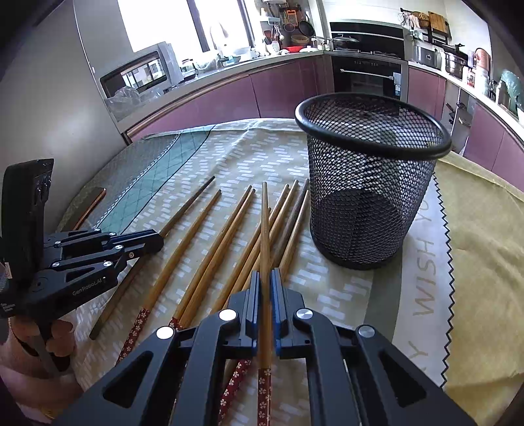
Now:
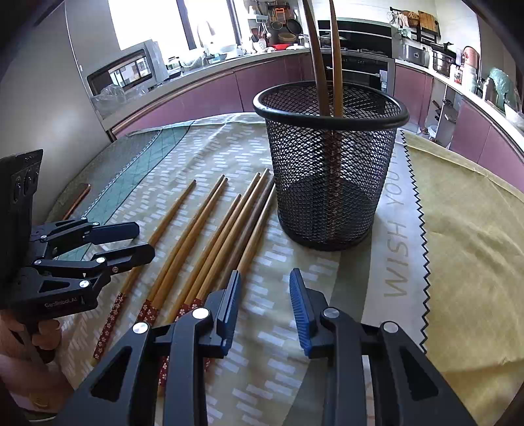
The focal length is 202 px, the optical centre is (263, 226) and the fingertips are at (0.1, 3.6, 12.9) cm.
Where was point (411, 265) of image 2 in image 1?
[438, 283]
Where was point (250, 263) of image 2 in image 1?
[284, 281]
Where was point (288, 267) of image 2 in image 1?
[322, 286]
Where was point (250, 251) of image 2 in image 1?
[283, 269]
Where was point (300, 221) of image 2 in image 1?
[334, 238]
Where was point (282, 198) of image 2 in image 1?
[317, 214]
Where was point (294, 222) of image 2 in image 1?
[328, 240]
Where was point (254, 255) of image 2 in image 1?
[288, 274]
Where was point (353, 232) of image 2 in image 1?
[386, 251]
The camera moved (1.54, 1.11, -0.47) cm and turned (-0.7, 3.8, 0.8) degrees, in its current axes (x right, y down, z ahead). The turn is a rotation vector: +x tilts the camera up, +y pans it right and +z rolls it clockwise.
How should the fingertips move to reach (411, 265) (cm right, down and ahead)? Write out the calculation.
In image 1: (438, 283)
Lens distortion: too large to triangulate
Estimated depth ≈ 11.8 cm
Right of the camera ≈ 11.0 cm
Down from the camera ≈ 2.9 cm
From the fingertips = (right, down, depth) − fingertips = (11.0, 2.9, 11.8) − (0.1, 3.6, 12.9) = (10.9, -0.7, -1.1) cm
Between the fingers? no
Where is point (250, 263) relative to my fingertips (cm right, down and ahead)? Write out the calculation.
In image 1: (284, 281)
Lens distortion: small
With the camera's turn undone = (284, 281) rotated by (0.7, -3.8, -0.8) degrees = (271, 278)
Shift in x = 271 − 250 = 21 px
Pixels from centre = 271 − 263 = 8 px
Depth = (focal length × move right − pixels from centre × move ahead) ÷ shift = (202 × 1.54 − 8 × (-0.47)) ÷ 21 = (311.08 − (-3.76)) ÷ 21 = 314.84 ÷ 21 = 15.0 cm
Right of the camera = (x − centre x) × depth ÷ focal length = (250 − 263) × 15.0 ÷ 202 = -1.0 cm
Down from the camera = (y − centre y) × depth ÷ focal length = (263 − 226) × 15.0 ÷ 202 = 2.7 cm
From the fingertips = (right, down, depth) − fingertips = (-1.0, 2.7, 15.0) − (0.1, 3.6, 12.9) = (-1.1, -0.9, 2.1) cm
Between the fingers? no
